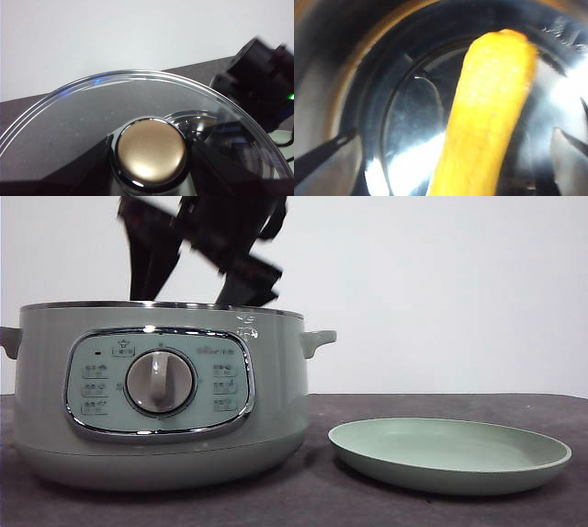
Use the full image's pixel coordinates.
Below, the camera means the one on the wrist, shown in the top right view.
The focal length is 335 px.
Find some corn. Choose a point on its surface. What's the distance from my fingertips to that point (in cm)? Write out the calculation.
Where the fingertips would meet: at (456, 135), depth: about 13.4 cm
Corn: at (483, 132), depth: about 16.3 cm
Forward = object depth - fingertip depth = 16.3 - 13.4 = 2.9 cm
Right of the fingertips: about 1.3 cm
Down from the fingertips: about 0.4 cm
Straight-line distance = sqrt(forward^2 + right^2 + down^2) = sqrt(2.9^2 + 1.3^2 + 0.4^2) = 3.2 cm
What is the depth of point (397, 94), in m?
0.223
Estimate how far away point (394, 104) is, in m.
0.223
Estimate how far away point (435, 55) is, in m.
0.223
